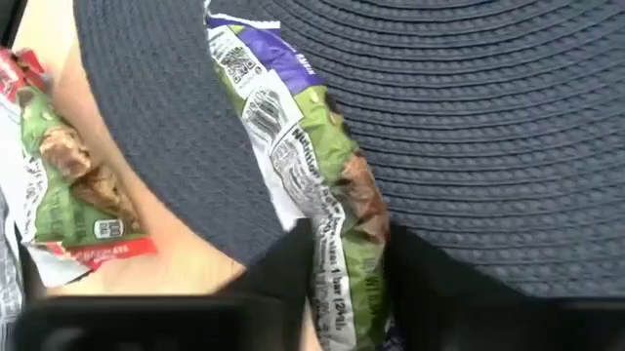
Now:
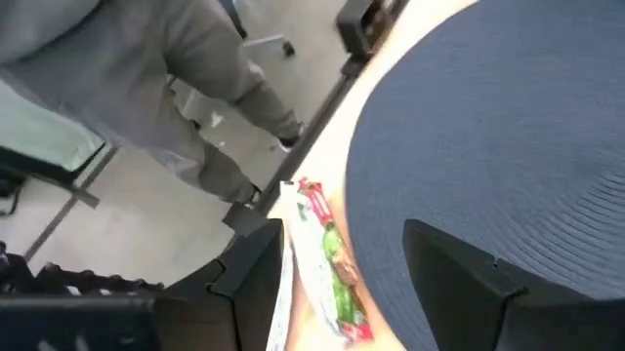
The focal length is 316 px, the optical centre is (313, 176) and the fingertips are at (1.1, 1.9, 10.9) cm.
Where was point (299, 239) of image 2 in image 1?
out of view
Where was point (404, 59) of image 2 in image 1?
out of view
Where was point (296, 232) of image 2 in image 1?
out of view
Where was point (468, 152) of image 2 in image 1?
out of view
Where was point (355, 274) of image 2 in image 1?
[95, 162]
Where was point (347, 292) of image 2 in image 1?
[67, 191]
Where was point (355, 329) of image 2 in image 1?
[108, 246]
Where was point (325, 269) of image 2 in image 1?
[37, 170]
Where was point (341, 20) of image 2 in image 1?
out of view
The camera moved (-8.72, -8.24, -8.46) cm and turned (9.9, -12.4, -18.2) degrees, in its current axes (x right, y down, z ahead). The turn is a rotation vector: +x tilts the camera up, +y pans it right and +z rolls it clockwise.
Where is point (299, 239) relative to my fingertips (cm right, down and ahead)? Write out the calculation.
In image 1: out of view, so can't triangulate
Estimated depth ≈ 24.8 cm
Right of the camera = (x − centre x) × depth / focal length = (299 − 313) × 24.8 / 316 = -1.1 cm
Down from the camera = (y − centre y) × depth / focal length = (239 − 176) × 24.8 / 316 = 4.9 cm
Offset = (right, down, depth) − fingertips = (-1.1, 4.9, 24.8) − (1.1, 1.9, 10.9) = (-2.2, 3.0, 13.9) cm
Between the fingers? no
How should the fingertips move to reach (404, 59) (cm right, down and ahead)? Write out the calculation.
In image 1: out of view, so can't triangulate
Estimated depth ≈ 30.2 cm
Right of the camera ≈ 8.8 cm
Down from the camera ≈ -11.3 cm
Offset = (right, down, depth) − fingertips = (8.8, -11.3, 30.2) − (1.1, 1.9, 10.9) = (7.7, -13.2, 19.3) cm
Between the fingers? no
